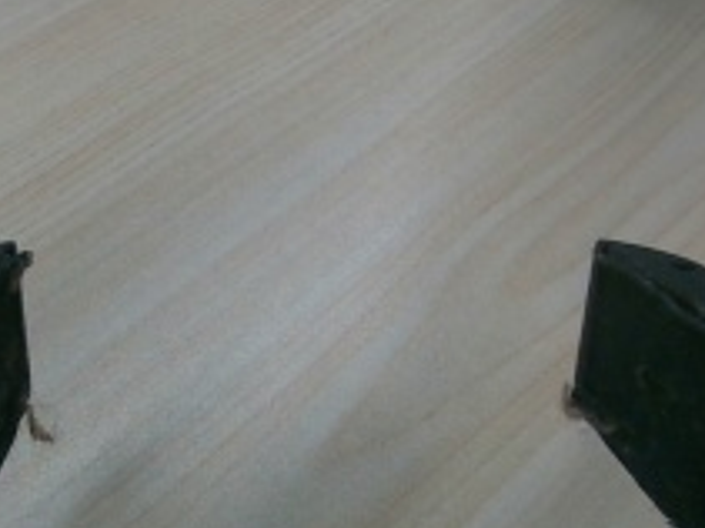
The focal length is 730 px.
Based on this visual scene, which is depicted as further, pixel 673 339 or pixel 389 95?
pixel 389 95

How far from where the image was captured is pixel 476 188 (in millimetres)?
162

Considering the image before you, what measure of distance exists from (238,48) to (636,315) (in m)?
0.124

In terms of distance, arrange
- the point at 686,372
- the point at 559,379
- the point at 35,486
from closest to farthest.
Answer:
the point at 686,372 → the point at 35,486 → the point at 559,379

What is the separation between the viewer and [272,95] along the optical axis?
16.8cm

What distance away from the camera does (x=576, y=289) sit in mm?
152

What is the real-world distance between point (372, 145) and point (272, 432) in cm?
7.0

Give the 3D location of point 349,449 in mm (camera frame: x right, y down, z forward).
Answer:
(-1, 32, 128)

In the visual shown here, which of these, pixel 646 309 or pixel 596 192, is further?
pixel 596 192

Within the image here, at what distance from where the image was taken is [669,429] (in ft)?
0.261

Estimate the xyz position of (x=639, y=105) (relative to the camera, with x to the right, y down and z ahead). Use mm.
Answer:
(67, -38, 182)

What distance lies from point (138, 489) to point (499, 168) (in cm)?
10.1

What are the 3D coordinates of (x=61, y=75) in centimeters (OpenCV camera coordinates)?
(-6.9, -4.5, 16.2)

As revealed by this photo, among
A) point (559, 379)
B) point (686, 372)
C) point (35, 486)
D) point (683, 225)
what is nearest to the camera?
point (686, 372)

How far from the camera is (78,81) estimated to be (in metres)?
0.161

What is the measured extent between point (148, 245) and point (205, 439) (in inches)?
1.63

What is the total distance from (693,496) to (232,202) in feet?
0.327

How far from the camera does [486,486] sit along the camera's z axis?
128 millimetres

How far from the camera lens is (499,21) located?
0.192 m

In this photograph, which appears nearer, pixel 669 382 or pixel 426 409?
pixel 669 382

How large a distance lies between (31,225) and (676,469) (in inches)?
4.65

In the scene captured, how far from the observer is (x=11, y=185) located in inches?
5.66

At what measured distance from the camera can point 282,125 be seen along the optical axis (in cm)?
16.3
